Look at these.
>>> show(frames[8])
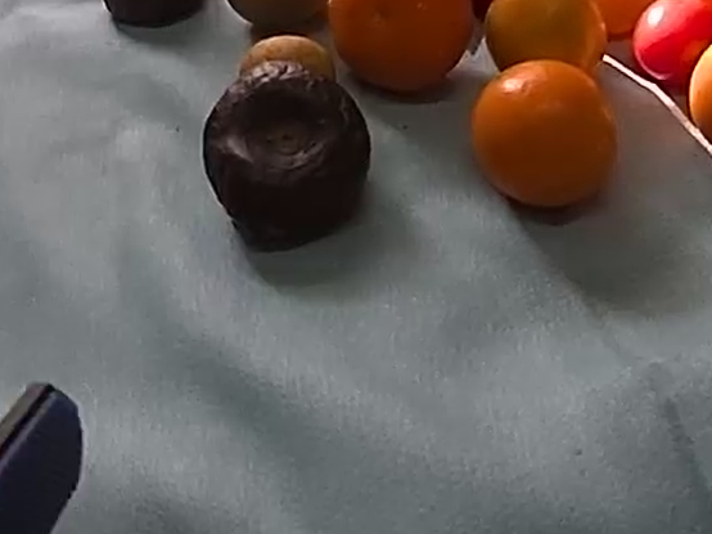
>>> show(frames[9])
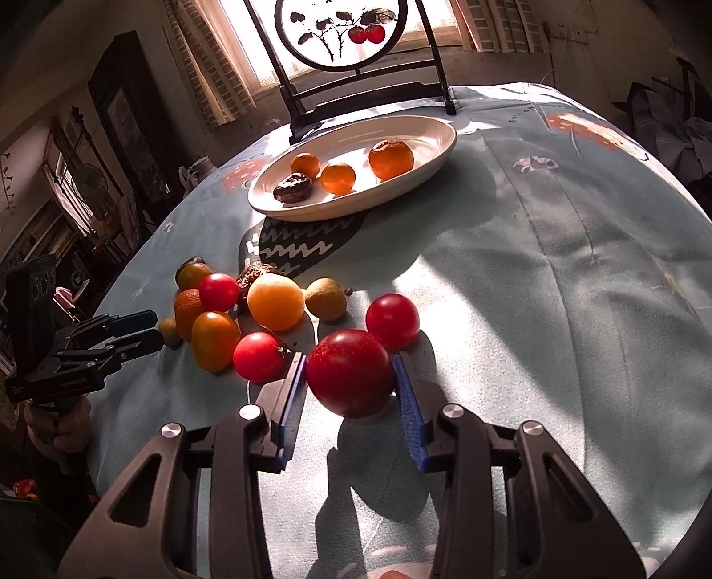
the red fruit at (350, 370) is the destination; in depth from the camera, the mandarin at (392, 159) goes closer
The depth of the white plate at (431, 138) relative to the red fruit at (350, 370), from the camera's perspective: farther.
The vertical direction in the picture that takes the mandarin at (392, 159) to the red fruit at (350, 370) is down.
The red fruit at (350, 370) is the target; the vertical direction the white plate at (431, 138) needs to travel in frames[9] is down.
